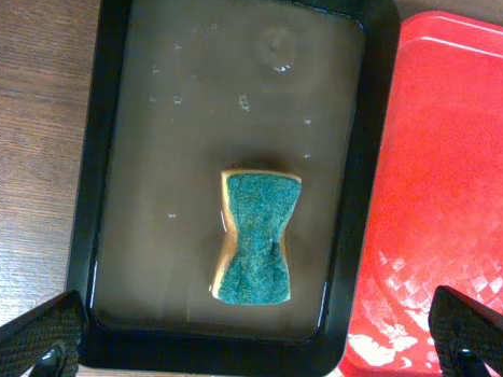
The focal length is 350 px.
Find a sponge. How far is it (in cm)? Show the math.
Location: (257, 237)
Opposite edges: (249, 305), (262, 170)
Apparent size = √((262 - 249)² + (305 - 170)²) = 136 px
Actual size ≈ 9.7 cm
Distance from the camera = focal length · actual size / apparent size = 350 · 9.7 / 136 = 25.0 cm
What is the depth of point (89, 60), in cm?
23.5
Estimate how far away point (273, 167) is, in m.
0.261
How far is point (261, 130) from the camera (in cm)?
25.7
